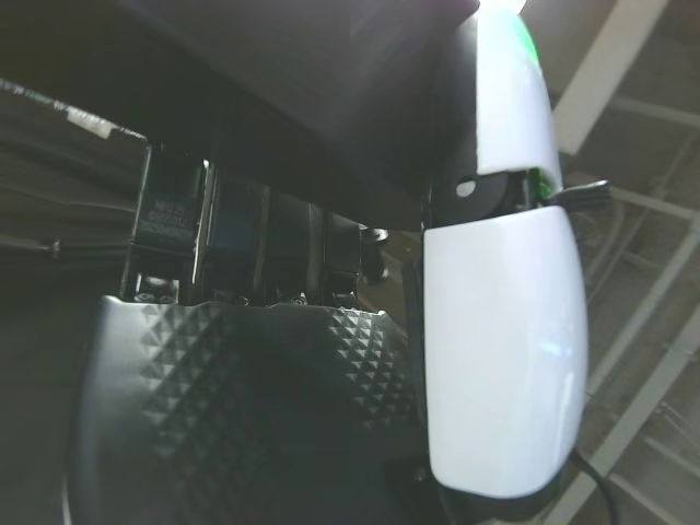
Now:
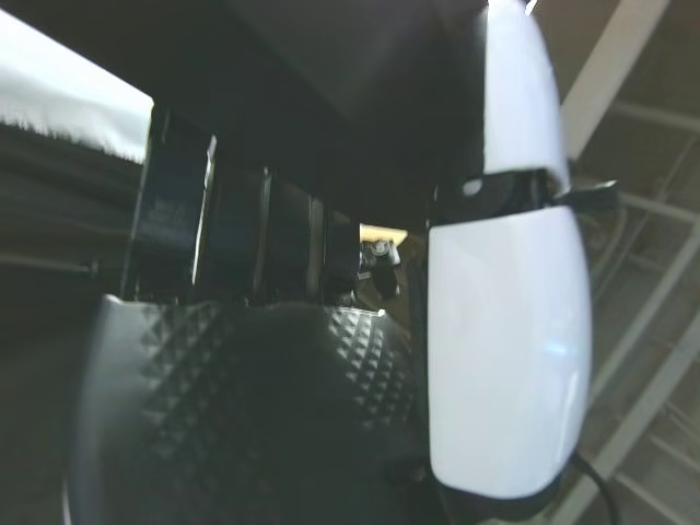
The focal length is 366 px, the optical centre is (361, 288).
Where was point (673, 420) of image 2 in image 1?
[668, 420]
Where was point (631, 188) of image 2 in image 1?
[628, 185]
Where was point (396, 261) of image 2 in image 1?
[381, 239]
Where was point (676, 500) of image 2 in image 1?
[670, 501]
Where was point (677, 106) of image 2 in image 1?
[677, 103]
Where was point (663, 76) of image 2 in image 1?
[663, 71]
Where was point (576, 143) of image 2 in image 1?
[575, 138]
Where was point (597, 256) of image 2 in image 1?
[593, 255]
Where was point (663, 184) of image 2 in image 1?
[661, 181]
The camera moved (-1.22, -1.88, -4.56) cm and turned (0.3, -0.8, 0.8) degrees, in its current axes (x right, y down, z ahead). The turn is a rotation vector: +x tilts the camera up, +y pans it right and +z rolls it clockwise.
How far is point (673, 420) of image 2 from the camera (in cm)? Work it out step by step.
Same point in image 1: (668, 420)
Lens distortion: too large to triangulate
Depth by eye ≈ 184.5 cm
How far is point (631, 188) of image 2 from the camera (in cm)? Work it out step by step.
Same point in image 1: (628, 185)
Lens distortion: too large to triangulate
Depth by eye ≈ 196.0 cm
